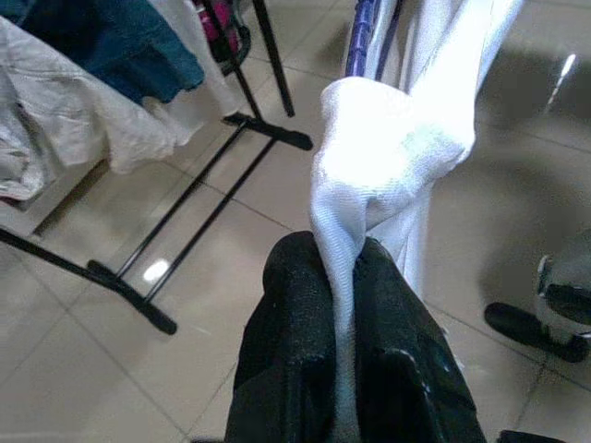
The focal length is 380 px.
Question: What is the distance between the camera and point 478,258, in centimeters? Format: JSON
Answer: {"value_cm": 86.9}

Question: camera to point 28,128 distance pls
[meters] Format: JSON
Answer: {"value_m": 0.610}

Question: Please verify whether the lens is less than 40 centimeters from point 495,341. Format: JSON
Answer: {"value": false}

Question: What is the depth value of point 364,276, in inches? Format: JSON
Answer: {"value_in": 2.7}

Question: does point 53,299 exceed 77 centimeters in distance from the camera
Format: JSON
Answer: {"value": true}

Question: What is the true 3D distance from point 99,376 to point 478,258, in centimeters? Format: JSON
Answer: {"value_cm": 95.8}

